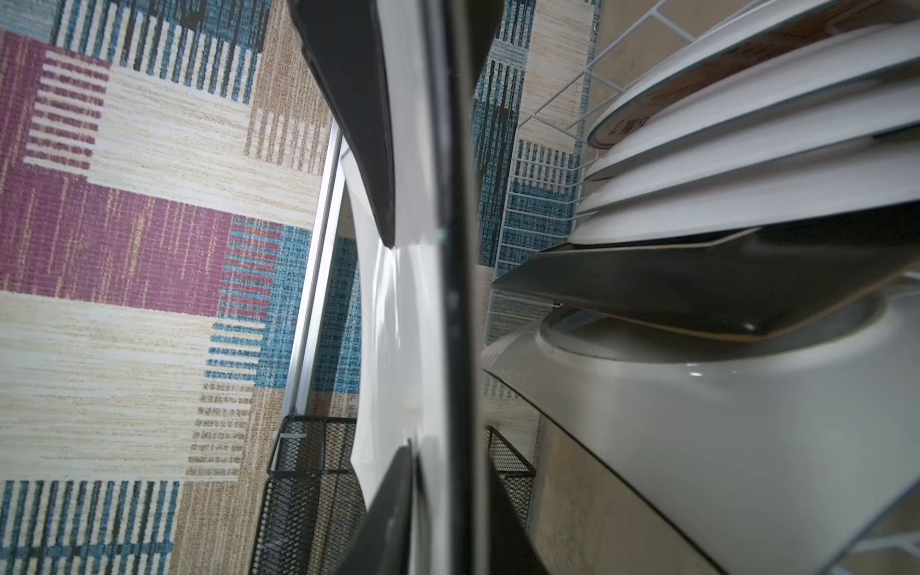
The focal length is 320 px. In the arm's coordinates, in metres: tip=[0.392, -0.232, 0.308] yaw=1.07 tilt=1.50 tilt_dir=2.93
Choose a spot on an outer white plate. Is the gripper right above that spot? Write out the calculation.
Outer white plate: pixel (781, 85)
Where the gripper would land: (629, 480)
Error right in the picture: about 0.098 m
Error up in the picture: about 0.108 m
Picture right, in the arm's axes = (cos(yaw), sin(yaw)) = (cos(1.07), sin(1.07)) = (0.480, 0.877)
Picture up, in the arm's axes = (-sin(yaw), cos(yaw)) = (-0.877, 0.480)
Move = error right * picture right + error up * picture up = 0.098 * (0.480, 0.877) + 0.108 * (-0.877, 0.480) = (-0.048, 0.138) m
Target = tip + move = (0.392, -0.232) + (-0.048, 0.138) = (0.344, -0.094) m
Length of the move = sqrt((-0.048)^2 + 0.138^2) = 0.146 m
Lined up (within 0.02 m)? 0.146 >= 0.02, so no
